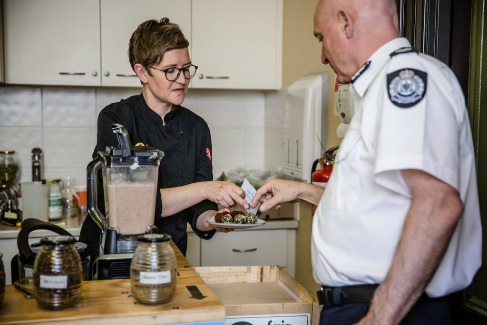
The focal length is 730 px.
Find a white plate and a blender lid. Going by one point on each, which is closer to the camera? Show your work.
White plate: pixel (236, 225), depth: about 225.6 cm
Blender lid: pixel (129, 151), depth: about 199.8 cm
Compare the depths: 199.8 < 225.6
Closer: blender lid
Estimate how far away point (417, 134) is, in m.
1.643
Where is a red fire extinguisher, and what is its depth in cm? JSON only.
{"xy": [323, 172], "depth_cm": 279.0}
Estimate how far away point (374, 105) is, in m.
1.731
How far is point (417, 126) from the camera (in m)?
1.646
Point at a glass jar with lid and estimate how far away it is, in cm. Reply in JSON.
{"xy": [57, 272], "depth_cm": 167.9}
